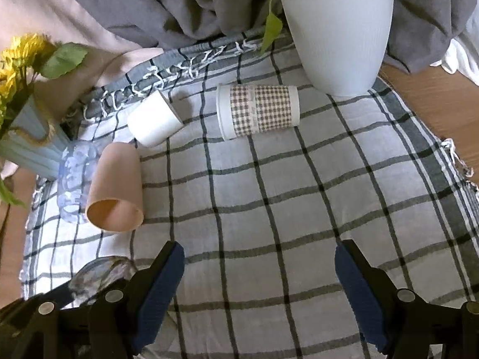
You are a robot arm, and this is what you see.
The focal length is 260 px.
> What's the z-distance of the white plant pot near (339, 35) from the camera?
0.235 metres
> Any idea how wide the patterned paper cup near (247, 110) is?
0.056 metres
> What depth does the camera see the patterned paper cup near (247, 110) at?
0.278 metres
